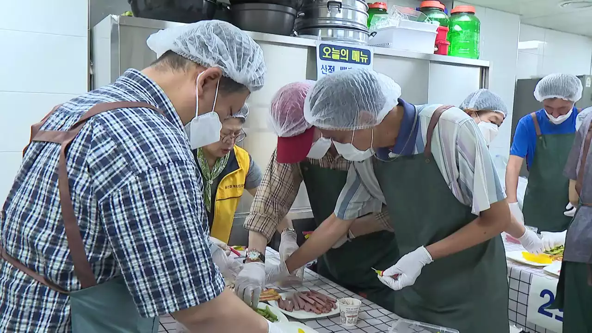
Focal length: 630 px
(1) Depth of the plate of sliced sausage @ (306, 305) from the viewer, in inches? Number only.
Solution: 88.3
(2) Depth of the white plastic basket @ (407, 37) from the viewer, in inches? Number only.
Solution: 132.7
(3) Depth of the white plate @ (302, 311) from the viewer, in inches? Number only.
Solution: 87.0
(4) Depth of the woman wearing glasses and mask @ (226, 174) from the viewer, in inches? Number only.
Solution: 110.3
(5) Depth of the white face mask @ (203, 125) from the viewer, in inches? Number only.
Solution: 71.0
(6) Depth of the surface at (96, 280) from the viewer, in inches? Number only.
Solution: 60.7
